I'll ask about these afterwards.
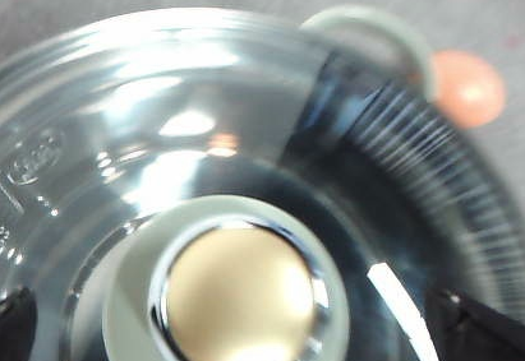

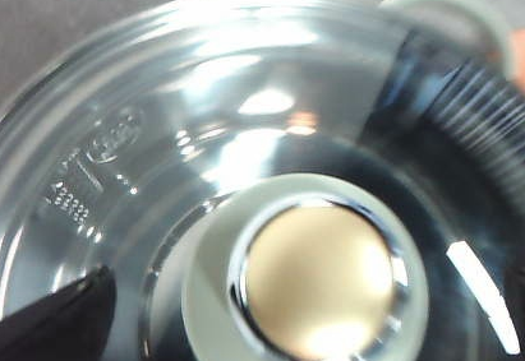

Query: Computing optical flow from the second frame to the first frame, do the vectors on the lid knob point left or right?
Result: left
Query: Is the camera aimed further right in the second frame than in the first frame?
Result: no
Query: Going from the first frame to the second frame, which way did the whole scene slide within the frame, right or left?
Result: right
